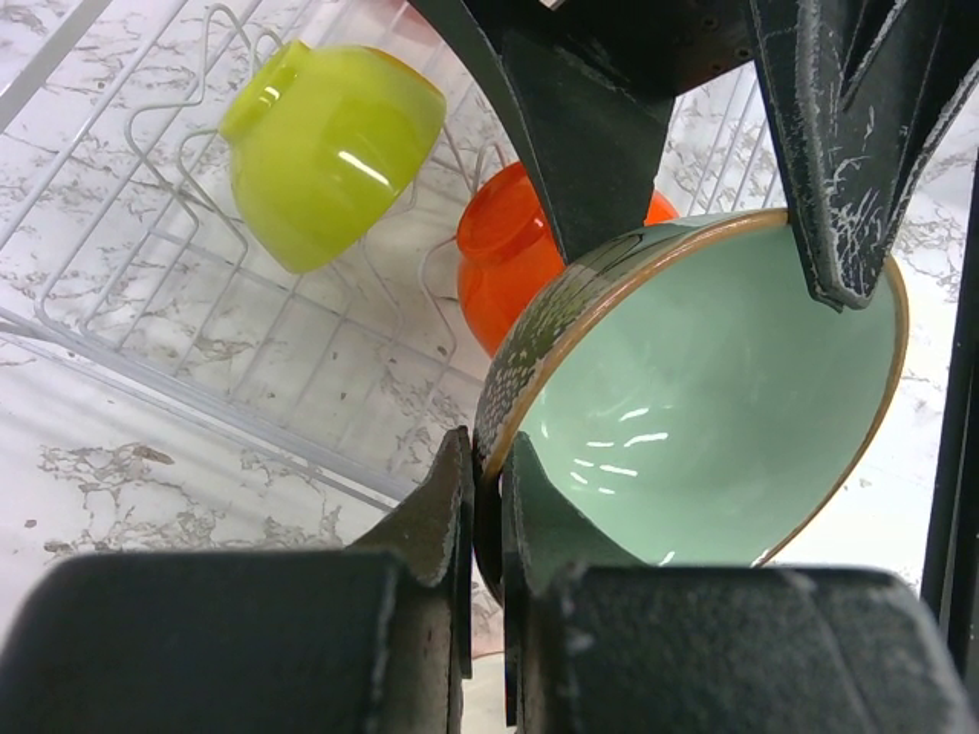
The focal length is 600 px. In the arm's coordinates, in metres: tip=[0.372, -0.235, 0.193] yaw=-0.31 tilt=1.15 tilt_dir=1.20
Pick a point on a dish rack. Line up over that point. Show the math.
Dish rack: at (338, 370)
Spot straight below the gripper: (491, 443)
Gap right in the picture ≈ -0.065 m
Gap up in the picture ≈ 0.065 m
Picture right, in the arm's axes = (cos(yaw), sin(yaw)) = (cos(-0.31), sin(-0.31)) = (0.952, -0.305)
Picture up, in the arm's axes = (-sin(yaw), cos(yaw)) = (0.305, 0.952)
Move = gap right · picture right + gap up · picture up = -0.065 · (0.952, -0.305) + 0.065 · (0.305, 0.952) = (-0.042, 0.082) m
New position = tip + move = (0.372, -0.235) + (-0.042, 0.082) = (0.330, -0.153) m
Length of the move = √((-0.042)² + 0.082²) = 0.092 m
Lined up already (within 0.02 m)? 0.092 ≥ 0.02, so no
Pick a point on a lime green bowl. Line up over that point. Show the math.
Lime green bowl: at (331, 130)
Spot straight below the gripper: (491, 443)
Gap right in the picture ≈ -0.058 m
Gap up in the picture ≈ 0.137 m
Picture right, in the arm's axes = (cos(yaw), sin(yaw)) = (cos(-0.31), sin(-0.31)) = (0.952, -0.305)
Picture up, in the arm's axes = (-sin(yaw), cos(yaw)) = (0.305, 0.952)
Move = gap right · picture right + gap up · picture up = -0.058 · (0.952, -0.305) + 0.137 · (0.305, 0.952) = (-0.013, 0.148) m
New position = tip + move = (0.372, -0.235) + (-0.013, 0.148) = (0.359, -0.087) m
Length of the move = √((-0.013)² + 0.148²) = 0.149 m
Lined up already (within 0.02 m)? 0.149 ≥ 0.02, so no
